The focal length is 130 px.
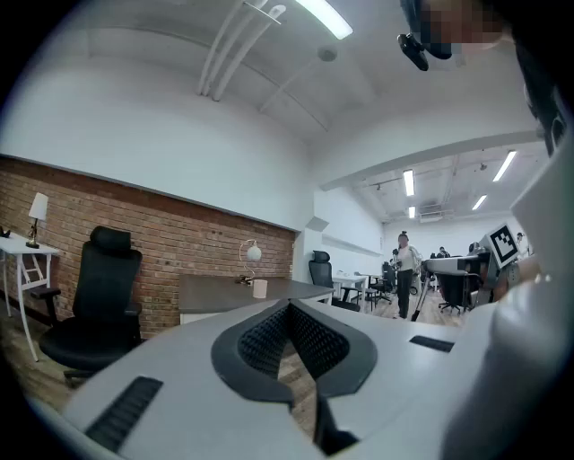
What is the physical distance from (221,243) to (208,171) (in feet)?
2.460

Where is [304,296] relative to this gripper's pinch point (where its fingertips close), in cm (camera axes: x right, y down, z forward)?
(11.8, 42.3, 78.6)

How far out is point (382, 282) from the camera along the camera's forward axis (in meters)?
3.283

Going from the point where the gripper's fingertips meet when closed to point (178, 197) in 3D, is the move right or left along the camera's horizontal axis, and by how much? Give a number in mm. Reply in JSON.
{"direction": "left", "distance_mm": 968}

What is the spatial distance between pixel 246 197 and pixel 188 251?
802 millimetres

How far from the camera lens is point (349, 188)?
11.539 ft

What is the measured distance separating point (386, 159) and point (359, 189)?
8.411 feet

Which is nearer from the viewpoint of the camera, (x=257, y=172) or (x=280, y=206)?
(x=257, y=172)

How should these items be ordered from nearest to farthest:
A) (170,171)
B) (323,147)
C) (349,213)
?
(170,171), (323,147), (349,213)

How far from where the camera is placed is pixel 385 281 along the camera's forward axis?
113.79 inches

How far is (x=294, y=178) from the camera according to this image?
78.75 inches

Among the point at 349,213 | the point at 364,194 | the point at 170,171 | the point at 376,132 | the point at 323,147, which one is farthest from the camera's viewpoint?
the point at 364,194

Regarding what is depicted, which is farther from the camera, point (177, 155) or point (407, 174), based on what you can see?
point (407, 174)

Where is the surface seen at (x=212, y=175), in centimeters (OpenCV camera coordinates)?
(-73.9, -53.7, 119.2)

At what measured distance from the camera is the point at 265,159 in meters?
1.659

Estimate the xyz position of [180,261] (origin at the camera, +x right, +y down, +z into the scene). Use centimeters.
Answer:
(-96.7, 29.4, 103.5)

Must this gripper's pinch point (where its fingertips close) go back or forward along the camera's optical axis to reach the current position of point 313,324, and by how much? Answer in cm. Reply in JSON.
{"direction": "back", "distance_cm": 3.1}

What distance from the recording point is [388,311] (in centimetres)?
219.6

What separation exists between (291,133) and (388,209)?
5.101 m

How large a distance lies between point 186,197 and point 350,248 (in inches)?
141.99

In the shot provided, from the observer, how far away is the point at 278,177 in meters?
1.782

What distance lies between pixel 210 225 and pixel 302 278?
1.322 meters

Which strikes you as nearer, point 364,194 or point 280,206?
point 280,206

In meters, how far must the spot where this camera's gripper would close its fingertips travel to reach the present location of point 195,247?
1.360

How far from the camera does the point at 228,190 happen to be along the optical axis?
4.251ft

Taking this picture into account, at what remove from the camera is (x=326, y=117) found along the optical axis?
1.949 m

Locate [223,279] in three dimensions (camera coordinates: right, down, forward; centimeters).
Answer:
(-57.9, 46.2, 114.0)
